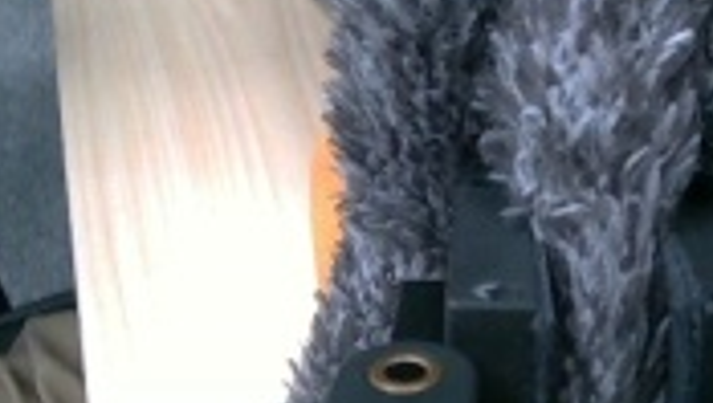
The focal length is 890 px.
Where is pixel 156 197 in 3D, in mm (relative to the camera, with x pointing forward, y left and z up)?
(282, 59, 2)

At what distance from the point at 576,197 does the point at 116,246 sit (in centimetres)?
21.8

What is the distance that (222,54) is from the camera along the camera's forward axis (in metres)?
0.31

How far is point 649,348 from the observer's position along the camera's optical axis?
0.07m

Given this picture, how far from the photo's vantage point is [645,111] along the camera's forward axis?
2.91 inches

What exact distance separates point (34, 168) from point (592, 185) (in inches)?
52.28

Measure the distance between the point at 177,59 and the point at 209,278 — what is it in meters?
0.09

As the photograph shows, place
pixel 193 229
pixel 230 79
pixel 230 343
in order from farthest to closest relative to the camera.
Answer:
1. pixel 230 79
2. pixel 193 229
3. pixel 230 343

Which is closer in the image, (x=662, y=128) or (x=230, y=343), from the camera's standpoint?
(x=662, y=128)

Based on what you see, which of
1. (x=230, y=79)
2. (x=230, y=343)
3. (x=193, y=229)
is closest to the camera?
(x=230, y=343)

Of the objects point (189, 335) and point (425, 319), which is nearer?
point (425, 319)

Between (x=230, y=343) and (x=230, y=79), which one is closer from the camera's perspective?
(x=230, y=343)

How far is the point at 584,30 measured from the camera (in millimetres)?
73

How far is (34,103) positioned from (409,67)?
141.5 centimetres

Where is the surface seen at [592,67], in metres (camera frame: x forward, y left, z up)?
(0.074, -0.020, 0.012)

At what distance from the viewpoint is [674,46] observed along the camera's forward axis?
0.07m

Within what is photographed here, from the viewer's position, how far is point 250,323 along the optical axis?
0.24 m

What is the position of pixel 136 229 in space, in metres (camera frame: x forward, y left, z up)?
(0.276, 0.064, -0.008)

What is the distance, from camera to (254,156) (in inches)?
11.04

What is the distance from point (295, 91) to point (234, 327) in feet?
0.28

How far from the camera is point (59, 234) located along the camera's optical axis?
123.3cm

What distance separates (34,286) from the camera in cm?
118.5

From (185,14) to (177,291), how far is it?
0.12 m
